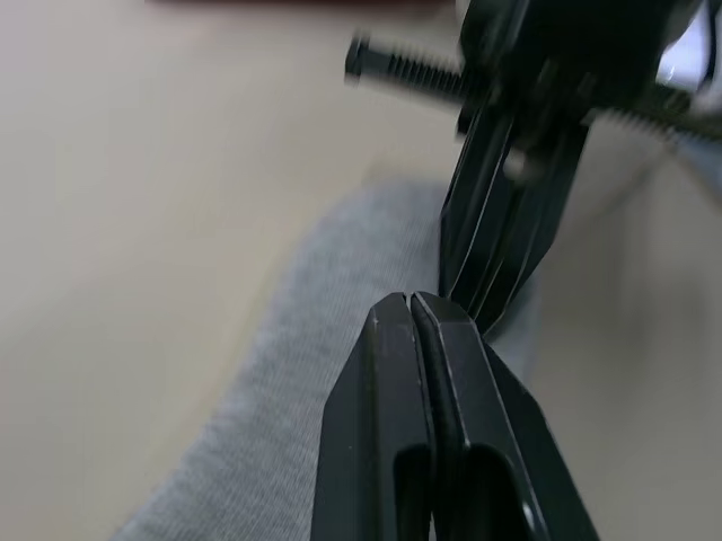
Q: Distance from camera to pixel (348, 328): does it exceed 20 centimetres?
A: nope
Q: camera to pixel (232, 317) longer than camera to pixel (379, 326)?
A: yep
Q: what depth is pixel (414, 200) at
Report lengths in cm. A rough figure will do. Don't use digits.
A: eighteen centimetres
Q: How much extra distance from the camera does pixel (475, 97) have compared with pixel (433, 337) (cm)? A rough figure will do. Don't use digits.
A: six centimetres
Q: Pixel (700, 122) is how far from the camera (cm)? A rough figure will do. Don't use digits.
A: twelve centimetres
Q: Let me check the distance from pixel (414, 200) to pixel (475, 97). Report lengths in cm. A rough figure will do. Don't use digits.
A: five centimetres
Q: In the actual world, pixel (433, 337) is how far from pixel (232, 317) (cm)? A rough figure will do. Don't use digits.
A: nine centimetres
